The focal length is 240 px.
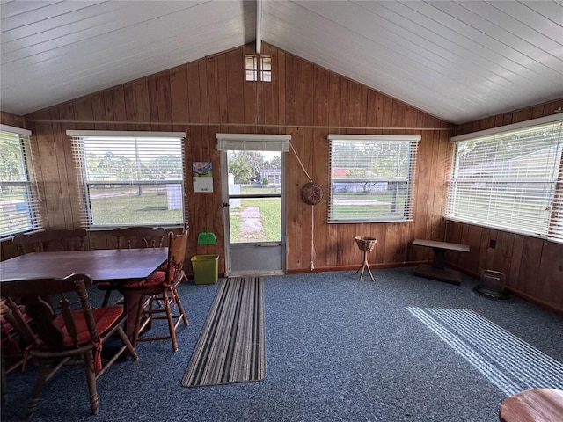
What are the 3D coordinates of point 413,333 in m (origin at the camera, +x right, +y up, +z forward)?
(1.19, -1.10, 2.15)

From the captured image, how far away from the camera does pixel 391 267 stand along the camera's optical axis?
377 cm

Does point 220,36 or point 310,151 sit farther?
point 310,151

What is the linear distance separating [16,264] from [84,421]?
135 centimetres

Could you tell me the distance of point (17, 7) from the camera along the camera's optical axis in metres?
1.48

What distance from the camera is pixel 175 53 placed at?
8.93ft

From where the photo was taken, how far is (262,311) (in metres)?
2.54

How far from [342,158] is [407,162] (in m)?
1.02

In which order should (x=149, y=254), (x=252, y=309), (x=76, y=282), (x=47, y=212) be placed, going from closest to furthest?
(x=76, y=282) < (x=149, y=254) < (x=252, y=309) < (x=47, y=212)

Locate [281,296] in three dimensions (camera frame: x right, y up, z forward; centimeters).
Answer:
(-1, -102, 285)

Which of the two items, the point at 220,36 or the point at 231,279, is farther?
the point at 231,279

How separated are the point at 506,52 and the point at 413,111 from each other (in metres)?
1.48

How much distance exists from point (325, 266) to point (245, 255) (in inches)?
47.2

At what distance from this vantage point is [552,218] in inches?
99.0

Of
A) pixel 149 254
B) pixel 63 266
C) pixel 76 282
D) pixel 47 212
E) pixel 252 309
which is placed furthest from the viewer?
pixel 47 212

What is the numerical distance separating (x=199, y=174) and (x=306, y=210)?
1564 millimetres

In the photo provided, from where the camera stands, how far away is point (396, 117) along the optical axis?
3.47 m

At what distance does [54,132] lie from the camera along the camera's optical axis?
296cm

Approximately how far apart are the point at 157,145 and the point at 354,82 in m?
2.79

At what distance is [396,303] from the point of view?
2.68 metres

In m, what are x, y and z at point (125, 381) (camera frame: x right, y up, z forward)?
(-1.08, -1.17, 1.65)

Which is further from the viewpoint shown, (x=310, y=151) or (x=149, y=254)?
(x=310, y=151)

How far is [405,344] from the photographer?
2.02 meters
